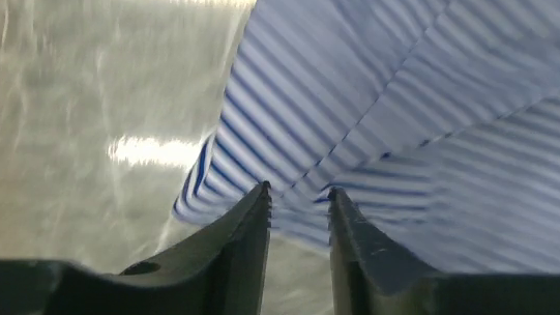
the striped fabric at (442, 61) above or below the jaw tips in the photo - Above.
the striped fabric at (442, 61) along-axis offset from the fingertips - 9.6 cm.
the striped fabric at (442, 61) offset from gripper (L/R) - Right: 7.4 cm.
